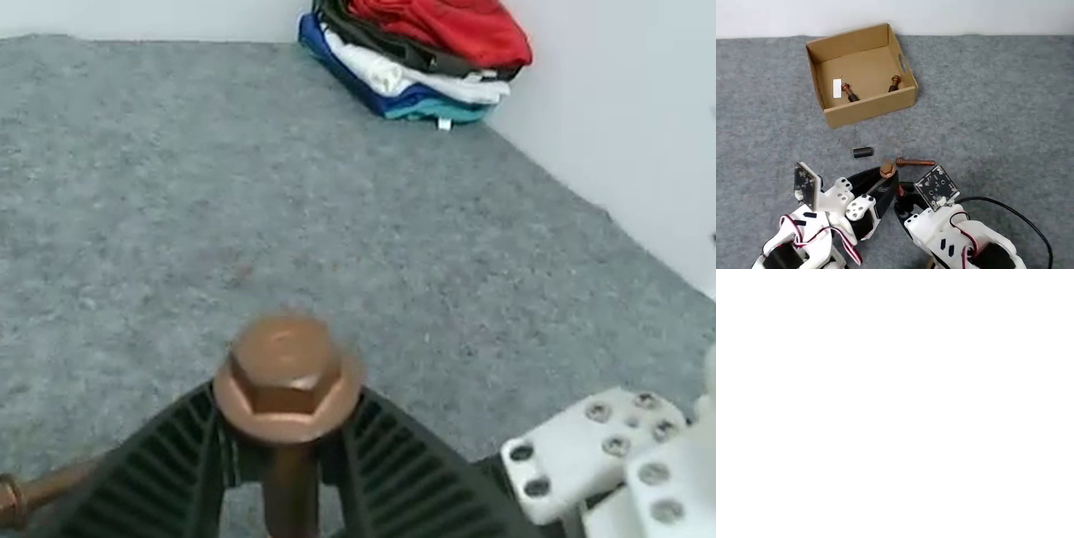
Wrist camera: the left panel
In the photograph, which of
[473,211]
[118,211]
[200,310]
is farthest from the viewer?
[473,211]

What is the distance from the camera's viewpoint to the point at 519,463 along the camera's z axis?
0.176 meters

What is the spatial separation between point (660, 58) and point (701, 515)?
1.924 ft

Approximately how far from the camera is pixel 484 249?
56.8 cm

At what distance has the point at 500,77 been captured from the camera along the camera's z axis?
713mm

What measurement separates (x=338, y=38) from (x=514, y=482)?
575mm

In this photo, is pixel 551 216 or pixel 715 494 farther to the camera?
pixel 551 216

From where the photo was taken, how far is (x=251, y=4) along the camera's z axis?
0.656 metres

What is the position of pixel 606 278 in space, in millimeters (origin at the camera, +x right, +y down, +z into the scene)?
(202, 8, 614)

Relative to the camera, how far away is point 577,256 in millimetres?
624

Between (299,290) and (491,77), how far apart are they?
0.367m

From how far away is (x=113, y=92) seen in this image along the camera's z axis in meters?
0.518

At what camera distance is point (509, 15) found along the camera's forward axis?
720 millimetres

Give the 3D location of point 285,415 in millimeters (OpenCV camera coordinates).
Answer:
(-11, 22, 112)

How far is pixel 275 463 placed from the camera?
0.116 meters

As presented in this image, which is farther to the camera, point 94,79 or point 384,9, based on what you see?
point 384,9

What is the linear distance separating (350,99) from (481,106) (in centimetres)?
13.5

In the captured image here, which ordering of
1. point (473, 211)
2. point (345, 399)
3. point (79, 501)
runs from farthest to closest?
point (473, 211), point (345, 399), point (79, 501)

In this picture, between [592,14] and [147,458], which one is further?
[592,14]

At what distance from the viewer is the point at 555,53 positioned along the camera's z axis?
70.3 centimetres

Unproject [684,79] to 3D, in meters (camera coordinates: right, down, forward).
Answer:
(0.273, -0.159, 0.636)

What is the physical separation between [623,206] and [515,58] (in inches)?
6.68

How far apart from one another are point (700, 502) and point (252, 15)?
2.012 ft
